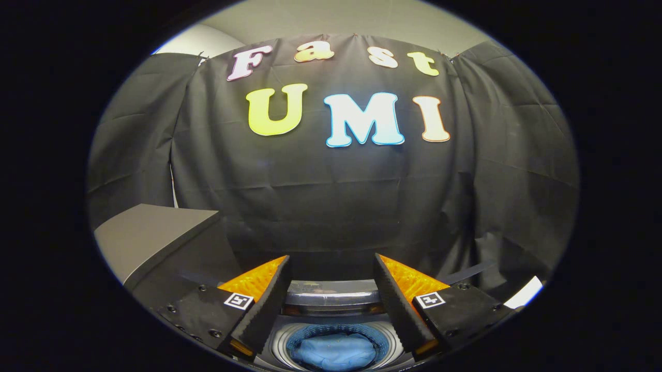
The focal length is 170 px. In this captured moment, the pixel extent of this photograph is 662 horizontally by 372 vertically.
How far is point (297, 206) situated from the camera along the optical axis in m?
0.796

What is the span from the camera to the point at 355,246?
826mm

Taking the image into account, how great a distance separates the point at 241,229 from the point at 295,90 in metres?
0.879

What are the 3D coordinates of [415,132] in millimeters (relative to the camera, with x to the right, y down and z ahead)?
(384, -343, 710)

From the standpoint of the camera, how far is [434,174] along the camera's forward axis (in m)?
0.746

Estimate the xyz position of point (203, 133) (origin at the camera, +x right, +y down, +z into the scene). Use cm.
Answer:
(-71.6, -37.5, 64.7)

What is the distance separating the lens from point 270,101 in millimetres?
708

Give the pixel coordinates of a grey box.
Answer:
(150, 237)

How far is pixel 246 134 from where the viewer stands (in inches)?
28.79

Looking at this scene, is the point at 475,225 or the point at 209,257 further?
the point at 475,225

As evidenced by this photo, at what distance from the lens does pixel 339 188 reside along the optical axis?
30.63 inches

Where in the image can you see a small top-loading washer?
[334, 330]

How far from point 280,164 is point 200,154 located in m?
0.471

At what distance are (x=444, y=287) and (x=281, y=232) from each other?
83.0cm

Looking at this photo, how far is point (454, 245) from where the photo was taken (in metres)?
0.808

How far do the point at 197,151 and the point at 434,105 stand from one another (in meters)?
1.290

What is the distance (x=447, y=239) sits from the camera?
2.706 ft

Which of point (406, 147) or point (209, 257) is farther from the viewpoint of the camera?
point (406, 147)

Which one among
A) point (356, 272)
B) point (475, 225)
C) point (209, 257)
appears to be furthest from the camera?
point (356, 272)
